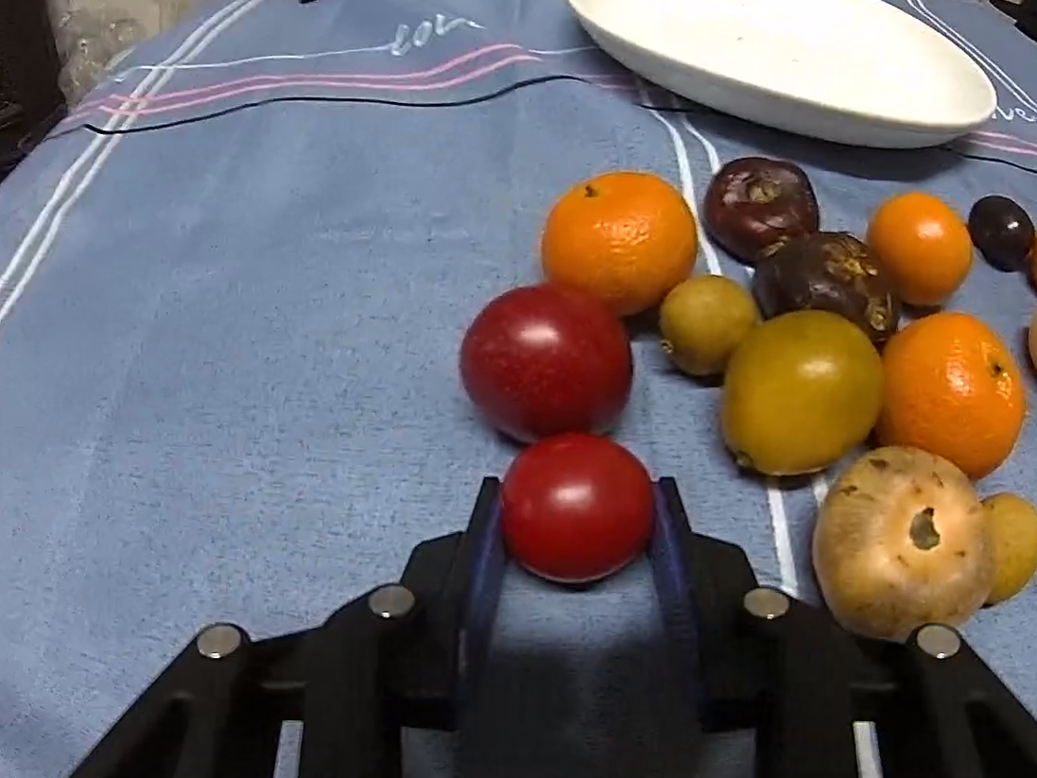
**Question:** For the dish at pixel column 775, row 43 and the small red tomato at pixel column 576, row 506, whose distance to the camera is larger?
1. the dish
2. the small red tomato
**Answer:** 1

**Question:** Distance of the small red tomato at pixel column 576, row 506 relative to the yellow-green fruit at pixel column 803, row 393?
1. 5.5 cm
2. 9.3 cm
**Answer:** 1

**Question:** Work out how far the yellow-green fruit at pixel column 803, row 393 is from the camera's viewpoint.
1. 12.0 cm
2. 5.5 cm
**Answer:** 1

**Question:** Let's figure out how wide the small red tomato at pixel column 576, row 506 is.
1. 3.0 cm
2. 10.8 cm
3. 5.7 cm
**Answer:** 1

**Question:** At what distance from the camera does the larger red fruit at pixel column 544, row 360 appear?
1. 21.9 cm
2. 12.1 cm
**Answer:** 2

